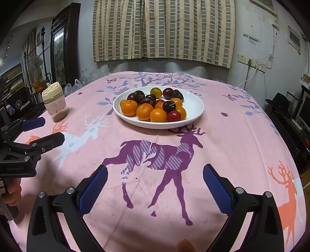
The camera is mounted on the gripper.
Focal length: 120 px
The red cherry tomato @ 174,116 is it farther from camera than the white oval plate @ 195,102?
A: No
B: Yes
A
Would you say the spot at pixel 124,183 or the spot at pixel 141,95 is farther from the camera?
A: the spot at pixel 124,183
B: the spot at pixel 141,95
B
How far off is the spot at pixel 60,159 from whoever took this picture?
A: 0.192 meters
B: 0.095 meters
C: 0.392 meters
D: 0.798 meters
A
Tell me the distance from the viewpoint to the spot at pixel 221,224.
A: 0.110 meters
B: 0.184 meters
A
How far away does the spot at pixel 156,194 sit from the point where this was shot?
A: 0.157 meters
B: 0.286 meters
A
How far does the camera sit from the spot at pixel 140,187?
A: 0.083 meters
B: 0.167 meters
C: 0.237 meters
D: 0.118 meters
B
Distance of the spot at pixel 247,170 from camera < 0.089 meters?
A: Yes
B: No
B
